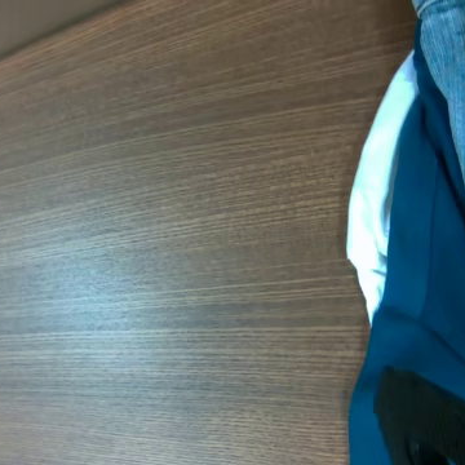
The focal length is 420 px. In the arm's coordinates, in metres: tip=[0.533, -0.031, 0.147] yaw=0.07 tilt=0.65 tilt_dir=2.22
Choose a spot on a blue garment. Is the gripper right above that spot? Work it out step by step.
Blue garment: at (421, 349)
Going straight down, the gripper lands at: (290, 320)
Offset right in the image ≈ 0.063 m
Offset up in the image ≈ -0.008 m
Image right, in the arm's axes = (cos(yaw), sin(yaw)) = (cos(0.07), sin(0.07)) = (0.998, 0.070)
Image up, in the arm's axes = (-sin(yaw), cos(yaw)) = (-0.070, 0.998)
Move = offset right × image right + offset up × image up = 0.063 × (0.998, 0.070) + (-0.008) × (-0.070, 0.998) = (0.063, -0.004) m
Goal = tip + move = (0.533, -0.031) + (0.063, -0.004) = (0.596, -0.035) m
Length of the move = √(0.063² + (-0.004)²) = 0.063 m
Lined up (within 0.02 m)? 0.063 ≥ 0.02, so no
